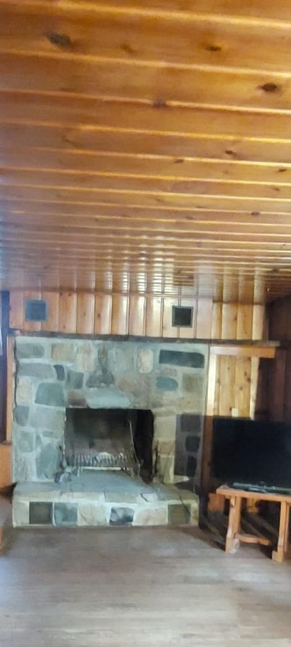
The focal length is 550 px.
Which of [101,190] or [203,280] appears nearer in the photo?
[101,190]

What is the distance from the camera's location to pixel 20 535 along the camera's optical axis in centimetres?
406

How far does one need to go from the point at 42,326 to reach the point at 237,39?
11.5ft

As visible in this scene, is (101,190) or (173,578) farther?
(173,578)

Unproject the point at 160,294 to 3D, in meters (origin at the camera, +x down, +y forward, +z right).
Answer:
(-0.21, 4.78, 0.12)

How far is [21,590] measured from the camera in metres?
3.03

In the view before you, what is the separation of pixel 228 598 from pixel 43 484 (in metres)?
2.09

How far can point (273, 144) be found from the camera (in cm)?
199

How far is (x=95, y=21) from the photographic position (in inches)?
54.5

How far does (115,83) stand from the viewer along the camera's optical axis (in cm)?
163

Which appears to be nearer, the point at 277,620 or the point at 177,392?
the point at 277,620

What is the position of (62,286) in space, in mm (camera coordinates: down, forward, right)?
(-267, 4538, -670)

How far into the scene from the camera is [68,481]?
4.69 metres

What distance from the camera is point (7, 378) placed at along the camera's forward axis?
4827 mm

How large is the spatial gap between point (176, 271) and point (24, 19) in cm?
261

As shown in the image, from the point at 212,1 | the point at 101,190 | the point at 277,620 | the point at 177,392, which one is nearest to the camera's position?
the point at 212,1

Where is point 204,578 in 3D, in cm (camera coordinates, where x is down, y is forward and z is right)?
(164, 336, 39)

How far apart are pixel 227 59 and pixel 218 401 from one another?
12.4 feet

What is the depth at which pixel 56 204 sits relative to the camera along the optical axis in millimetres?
2488

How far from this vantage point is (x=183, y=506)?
4.45 m

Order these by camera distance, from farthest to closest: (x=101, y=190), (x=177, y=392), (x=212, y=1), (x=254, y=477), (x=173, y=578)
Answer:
1. (x=177, y=392)
2. (x=254, y=477)
3. (x=173, y=578)
4. (x=101, y=190)
5. (x=212, y=1)

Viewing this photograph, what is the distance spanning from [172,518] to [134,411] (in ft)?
3.87

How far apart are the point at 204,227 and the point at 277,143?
89cm
